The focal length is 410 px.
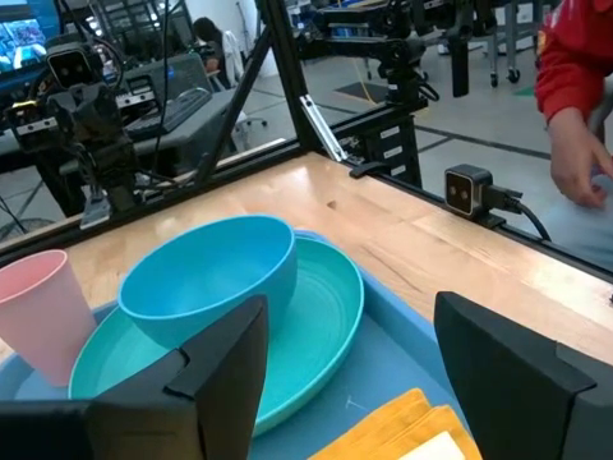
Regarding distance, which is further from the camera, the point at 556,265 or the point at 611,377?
the point at 556,265

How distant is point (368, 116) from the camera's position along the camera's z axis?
2.838ft

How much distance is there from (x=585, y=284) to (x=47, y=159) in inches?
44.49

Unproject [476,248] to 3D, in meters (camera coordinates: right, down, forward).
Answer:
(0.166, 0.018, 0.400)

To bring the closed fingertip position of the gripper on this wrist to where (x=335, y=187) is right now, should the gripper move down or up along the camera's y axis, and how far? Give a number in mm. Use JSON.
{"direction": "up", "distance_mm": 85}

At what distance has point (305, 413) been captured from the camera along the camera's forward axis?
0.285 metres

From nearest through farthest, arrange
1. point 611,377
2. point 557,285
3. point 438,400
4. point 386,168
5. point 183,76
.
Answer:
point 611,377, point 438,400, point 557,285, point 386,168, point 183,76

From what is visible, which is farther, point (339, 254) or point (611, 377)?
point (339, 254)

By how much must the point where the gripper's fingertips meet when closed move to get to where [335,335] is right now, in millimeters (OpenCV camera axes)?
(12, 65, 225)

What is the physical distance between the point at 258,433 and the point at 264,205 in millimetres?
419

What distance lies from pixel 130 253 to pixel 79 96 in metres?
0.224

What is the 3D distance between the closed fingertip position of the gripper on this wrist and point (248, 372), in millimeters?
35

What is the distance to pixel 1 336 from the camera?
1.144ft

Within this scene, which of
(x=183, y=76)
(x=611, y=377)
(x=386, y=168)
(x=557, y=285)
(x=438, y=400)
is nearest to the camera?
(x=611, y=377)

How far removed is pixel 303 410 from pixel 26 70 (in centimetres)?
133.7

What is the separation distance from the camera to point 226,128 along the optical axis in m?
0.752

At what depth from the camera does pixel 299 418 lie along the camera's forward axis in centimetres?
28.2

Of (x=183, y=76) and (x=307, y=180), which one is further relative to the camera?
(x=183, y=76)

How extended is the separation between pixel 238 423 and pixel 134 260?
56.3 centimetres

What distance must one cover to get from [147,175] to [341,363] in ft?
1.991

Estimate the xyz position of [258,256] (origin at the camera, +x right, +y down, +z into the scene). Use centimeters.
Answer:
(-4.4, 2.4, 38.5)

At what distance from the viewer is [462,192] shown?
43.7 centimetres

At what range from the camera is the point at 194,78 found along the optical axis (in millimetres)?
1687

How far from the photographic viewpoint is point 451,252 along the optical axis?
15.94 inches

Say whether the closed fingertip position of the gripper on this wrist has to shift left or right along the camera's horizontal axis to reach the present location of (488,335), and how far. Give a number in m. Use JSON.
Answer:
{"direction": "right", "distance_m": 0.024}

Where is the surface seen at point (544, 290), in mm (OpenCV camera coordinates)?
(189, 48, 324)

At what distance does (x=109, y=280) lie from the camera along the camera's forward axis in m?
0.553
